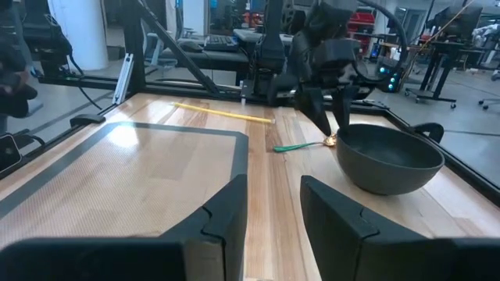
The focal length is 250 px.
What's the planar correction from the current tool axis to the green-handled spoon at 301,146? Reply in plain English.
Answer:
You'd move 8.8 centimeters to the right and 13.0 centimeters down.
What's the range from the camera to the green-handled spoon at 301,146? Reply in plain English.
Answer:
Approximately 50.9 centimeters.
